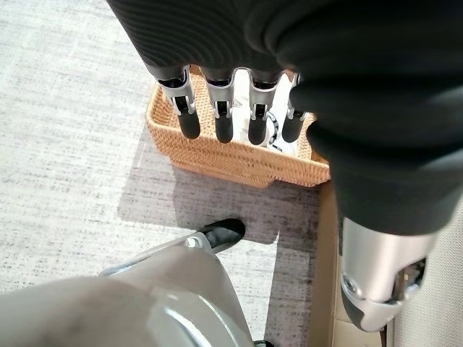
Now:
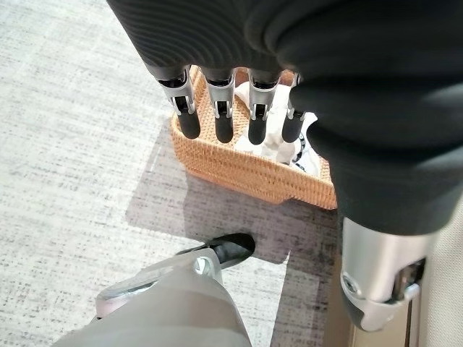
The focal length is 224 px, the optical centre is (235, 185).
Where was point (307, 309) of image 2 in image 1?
[300, 284]
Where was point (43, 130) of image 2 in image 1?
[30, 137]
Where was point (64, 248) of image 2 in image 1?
[62, 246]
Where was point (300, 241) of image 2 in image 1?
[288, 221]
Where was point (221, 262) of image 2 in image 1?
[212, 246]
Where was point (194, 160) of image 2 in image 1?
[174, 151]
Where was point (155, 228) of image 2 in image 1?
[147, 220]
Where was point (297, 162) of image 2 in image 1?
[274, 143]
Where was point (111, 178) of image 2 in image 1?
[100, 177]
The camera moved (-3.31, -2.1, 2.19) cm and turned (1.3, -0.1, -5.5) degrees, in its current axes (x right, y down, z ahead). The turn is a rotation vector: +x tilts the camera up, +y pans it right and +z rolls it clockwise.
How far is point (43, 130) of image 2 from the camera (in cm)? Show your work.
Same point in image 1: (30, 137)
Lens distortion: small
With the camera's turn undone = (30, 137) rotated by (-1.3, 0.1, 5.5) degrees = (37, 123)
Shift in y = 123 - 130 = -7 px, too small to triangulate
Depth ≈ 52.1 cm
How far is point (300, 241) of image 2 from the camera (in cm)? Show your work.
Same point in image 1: (288, 221)
Lens distortion: small
With the camera's turn undone = (288, 221) rotated by (-1.3, 0.1, 5.5) degrees = (285, 231)
Shift in x = 285 - 300 = -15 px
Pixels from centre = 285 - 235 = 50 px
Depth = (focal length · move right - pixels from centre · move ahead) / shift = (224 · (-3.31) - 50 · 2.19) / (-15) = (-741.44 - 109.5) / (-15) = -850.94 / (-15) = 56.7 cm
